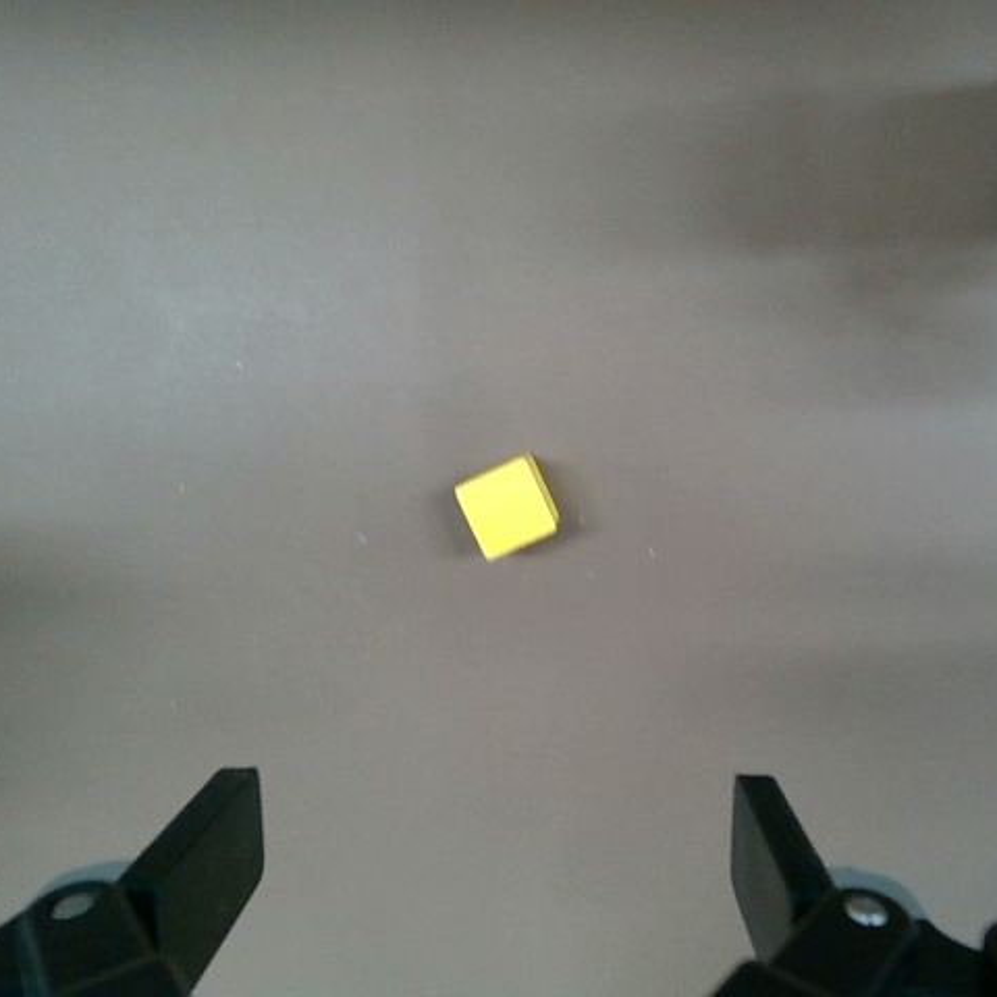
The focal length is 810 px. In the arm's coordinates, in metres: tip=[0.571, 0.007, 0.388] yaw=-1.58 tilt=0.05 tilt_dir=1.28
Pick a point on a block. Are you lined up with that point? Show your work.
Block: pixel (507, 507)
Going straight down, the gripper lands at: (566, 531)
Offset right in the image ≈ -0.035 m
Offset up in the image ≈ 0.021 m
Image right, in the arm's axes = (cos(yaw), sin(yaw)) = (cos(-1.58), sin(-1.58)) = (-0.009, -1.000)
Image up, in the arm's axes = (-sin(yaw), cos(yaw)) = (1.000, -0.009)
Move = offset right × image right + offset up × image up = -0.035 × (-0.009, -1.000) + 0.021 × (1.000, -0.009) = (0.021, 0.035) m
Goal = tip + move = (0.571, 0.007) + (0.021, 0.035) = (0.592, 0.042) m
Distance to move = √(0.021² + 0.035²) = 0.041 m
Lined up (within 0.02 m)? 0.041 ≥ 0.02, so no
